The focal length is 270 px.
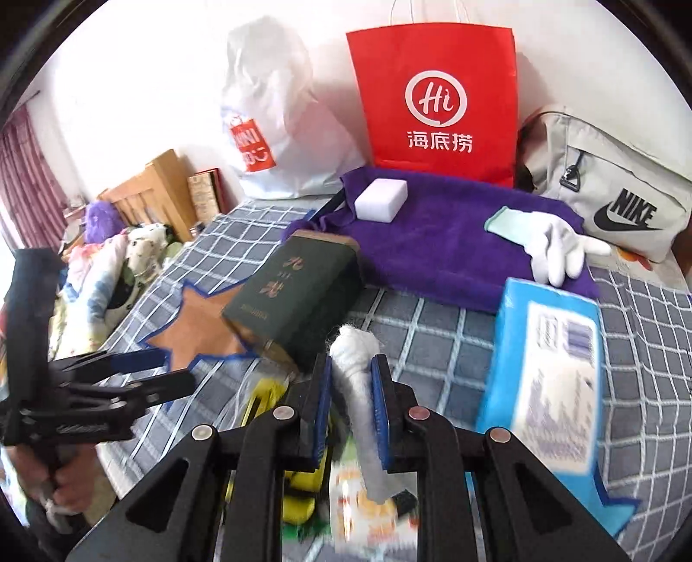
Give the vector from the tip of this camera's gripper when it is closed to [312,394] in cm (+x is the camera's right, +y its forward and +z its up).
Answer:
(-1.4, -4.4, 0.3)

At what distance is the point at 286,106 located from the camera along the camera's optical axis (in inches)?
11.68

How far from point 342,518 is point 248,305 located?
17.4 cm

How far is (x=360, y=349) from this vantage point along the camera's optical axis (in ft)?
0.385

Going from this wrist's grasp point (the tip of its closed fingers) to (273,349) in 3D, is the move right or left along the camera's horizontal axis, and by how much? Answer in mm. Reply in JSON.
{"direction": "left", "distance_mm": 63}

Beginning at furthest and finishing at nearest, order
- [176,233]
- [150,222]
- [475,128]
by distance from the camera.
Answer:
[150,222], [176,233], [475,128]

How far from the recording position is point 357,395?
10.4 cm

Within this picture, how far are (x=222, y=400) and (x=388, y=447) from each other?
0.693 ft

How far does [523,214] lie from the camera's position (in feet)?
0.931

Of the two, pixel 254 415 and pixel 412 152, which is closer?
pixel 254 415

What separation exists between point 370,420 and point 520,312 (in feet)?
0.444

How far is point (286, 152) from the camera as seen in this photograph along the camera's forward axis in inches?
13.84

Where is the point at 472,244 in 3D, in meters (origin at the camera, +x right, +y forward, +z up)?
(0.145, 0.291, 0.059)

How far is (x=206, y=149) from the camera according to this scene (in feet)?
2.150

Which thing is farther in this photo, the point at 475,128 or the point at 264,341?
the point at 475,128

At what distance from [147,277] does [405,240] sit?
0.984 metres

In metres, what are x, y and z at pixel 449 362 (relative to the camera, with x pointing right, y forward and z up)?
(0.083, 0.210, -0.058)

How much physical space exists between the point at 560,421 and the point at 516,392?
37 mm

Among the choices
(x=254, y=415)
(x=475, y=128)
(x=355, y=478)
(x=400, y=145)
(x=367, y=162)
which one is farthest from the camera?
(x=367, y=162)

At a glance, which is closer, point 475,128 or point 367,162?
point 475,128

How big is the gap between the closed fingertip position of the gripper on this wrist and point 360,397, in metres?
0.027

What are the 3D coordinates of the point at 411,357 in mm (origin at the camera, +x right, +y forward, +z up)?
(51, 221, -55)

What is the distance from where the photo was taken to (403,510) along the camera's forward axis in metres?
0.117

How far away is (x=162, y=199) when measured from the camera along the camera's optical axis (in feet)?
2.501

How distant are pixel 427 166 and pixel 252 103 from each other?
0.280 metres

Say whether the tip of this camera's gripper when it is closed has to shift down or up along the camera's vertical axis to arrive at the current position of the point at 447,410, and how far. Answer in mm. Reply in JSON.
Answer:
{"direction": "down", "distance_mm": 54}

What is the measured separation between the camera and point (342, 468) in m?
0.147
